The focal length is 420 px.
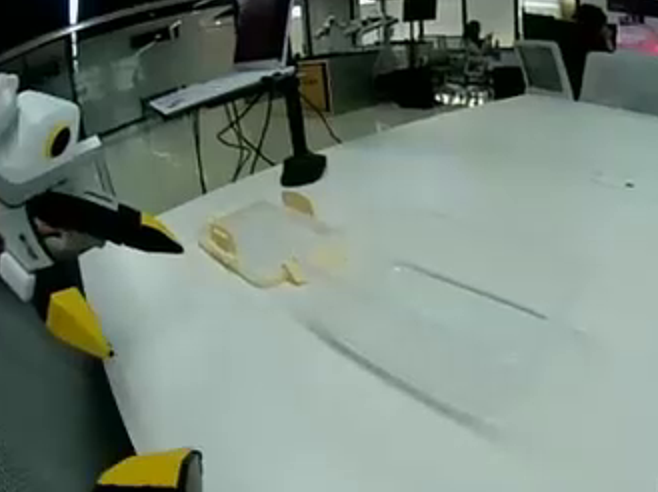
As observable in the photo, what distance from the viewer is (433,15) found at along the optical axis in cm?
376.3

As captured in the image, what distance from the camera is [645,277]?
28.1 centimetres

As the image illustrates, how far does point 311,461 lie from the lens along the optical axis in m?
0.21

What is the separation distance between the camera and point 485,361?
0.25 m

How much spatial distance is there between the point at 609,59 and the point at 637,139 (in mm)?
481

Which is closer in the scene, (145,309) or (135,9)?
(145,309)

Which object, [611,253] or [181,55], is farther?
[181,55]

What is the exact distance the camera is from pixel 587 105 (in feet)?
2.94

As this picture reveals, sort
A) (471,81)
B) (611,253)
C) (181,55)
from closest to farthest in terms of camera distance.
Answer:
1. (611,253)
2. (471,81)
3. (181,55)

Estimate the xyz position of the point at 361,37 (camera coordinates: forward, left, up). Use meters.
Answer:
(4.451, -0.271, 2.410)

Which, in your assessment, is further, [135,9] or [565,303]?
[135,9]

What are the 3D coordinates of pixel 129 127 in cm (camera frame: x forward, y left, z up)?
(421.7, 229.0, 129.3)

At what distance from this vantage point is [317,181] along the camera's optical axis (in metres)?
0.61

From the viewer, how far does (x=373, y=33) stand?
4406mm

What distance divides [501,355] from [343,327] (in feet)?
0.38

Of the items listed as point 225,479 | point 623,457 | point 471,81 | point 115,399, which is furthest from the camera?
point 471,81

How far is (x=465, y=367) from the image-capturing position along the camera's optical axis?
0.820 ft

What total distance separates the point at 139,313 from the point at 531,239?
0.39 meters

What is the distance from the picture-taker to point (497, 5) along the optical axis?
3.96 m

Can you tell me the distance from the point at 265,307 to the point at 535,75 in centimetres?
215.7

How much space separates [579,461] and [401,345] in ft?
0.47

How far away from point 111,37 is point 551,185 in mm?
5225

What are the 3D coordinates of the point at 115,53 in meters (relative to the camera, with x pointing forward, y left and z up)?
(4.148, 2.641, 2.206)
